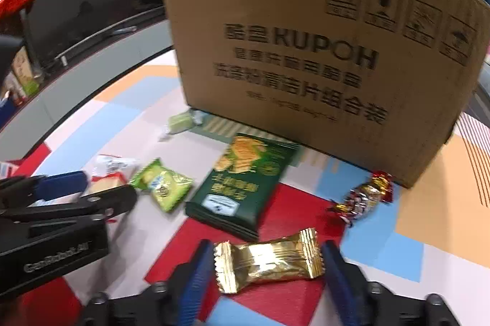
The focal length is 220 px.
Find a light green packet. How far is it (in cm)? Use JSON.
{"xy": [161, 184], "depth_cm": 14.2}
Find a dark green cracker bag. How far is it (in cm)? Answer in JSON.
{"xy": [242, 184], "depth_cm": 14.2}
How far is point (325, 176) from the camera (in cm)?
16.2
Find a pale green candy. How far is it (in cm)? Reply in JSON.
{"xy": [179, 122], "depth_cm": 19.1}
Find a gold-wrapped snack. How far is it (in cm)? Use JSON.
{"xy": [269, 260], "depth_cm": 11.3}
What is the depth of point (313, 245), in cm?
11.9
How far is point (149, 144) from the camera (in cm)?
18.7
